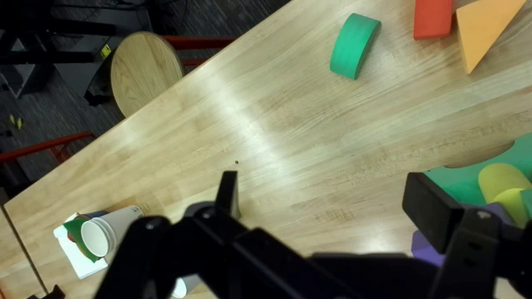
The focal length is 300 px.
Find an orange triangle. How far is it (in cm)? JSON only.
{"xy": [484, 17], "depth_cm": 32.0}
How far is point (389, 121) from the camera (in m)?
0.423
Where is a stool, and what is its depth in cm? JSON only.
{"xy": [146, 65], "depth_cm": 98.2}
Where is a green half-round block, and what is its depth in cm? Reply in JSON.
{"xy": [360, 28], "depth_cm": 37.8}
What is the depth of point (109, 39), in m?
1.683
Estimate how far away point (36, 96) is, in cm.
238.5
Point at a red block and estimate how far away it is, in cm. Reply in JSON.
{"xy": [433, 13], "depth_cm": 33.7}
